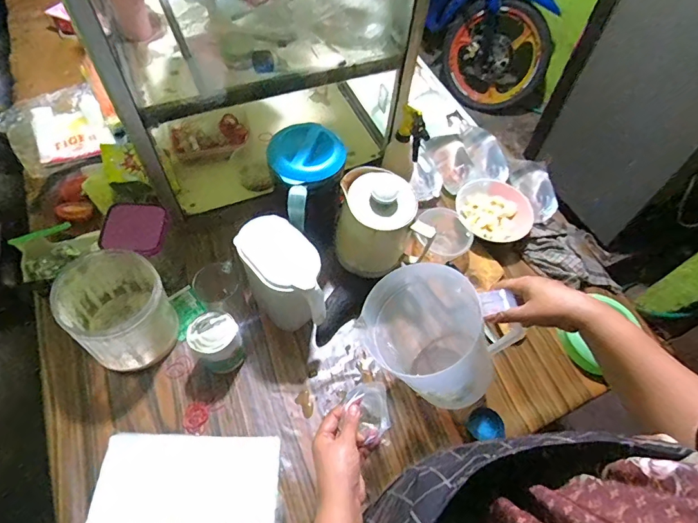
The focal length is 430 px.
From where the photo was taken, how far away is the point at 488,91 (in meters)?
2.230

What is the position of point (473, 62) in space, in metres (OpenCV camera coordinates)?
(0.631, -1.009, 2.167)

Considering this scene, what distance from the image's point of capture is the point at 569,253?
2.846 ft

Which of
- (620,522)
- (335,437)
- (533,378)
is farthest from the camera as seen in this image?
(533,378)

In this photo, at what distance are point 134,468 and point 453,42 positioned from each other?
228.4cm

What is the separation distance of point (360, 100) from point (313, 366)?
2.076 feet

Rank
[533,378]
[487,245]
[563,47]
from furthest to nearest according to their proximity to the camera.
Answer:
1. [563,47]
2. [487,245]
3. [533,378]

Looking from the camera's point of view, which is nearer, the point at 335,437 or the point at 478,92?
the point at 335,437

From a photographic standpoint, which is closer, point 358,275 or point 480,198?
point 358,275

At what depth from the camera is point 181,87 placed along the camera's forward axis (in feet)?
3.226

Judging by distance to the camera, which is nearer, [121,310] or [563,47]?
[121,310]

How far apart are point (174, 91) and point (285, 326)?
0.618 meters

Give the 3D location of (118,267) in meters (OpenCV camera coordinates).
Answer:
(-0.374, 0.010, 0.697)

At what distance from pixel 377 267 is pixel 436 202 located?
9.85 inches

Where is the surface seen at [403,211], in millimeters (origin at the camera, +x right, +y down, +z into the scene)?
(89, -82, 694)

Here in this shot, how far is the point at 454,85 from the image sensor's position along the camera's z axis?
222.0 cm

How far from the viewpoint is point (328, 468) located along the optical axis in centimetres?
49.1

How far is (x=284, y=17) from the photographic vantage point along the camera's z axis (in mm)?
704

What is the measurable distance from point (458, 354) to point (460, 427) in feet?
0.402

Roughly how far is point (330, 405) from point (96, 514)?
360 millimetres

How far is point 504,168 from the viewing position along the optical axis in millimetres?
953

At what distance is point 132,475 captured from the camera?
24.83 inches

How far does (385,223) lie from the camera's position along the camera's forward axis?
27.17 inches
